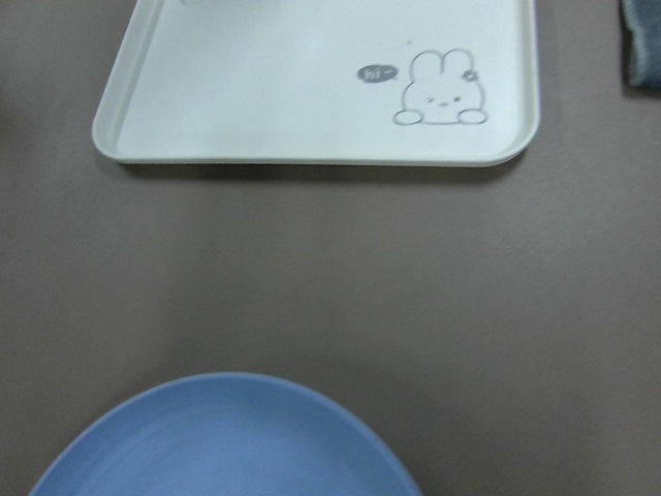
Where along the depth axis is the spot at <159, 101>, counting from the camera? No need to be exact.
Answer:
Looks like 36 centimeters.
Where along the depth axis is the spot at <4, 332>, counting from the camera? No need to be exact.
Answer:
Looks like 31 centimeters.
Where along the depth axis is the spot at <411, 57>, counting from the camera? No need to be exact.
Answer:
Looks like 34 centimeters.
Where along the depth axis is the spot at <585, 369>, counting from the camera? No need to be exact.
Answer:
Looks like 25 centimeters.
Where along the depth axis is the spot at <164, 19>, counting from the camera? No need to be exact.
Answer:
Looks like 40 centimeters.
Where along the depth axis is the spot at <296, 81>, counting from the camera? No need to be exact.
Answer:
Looks like 35 centimeters.
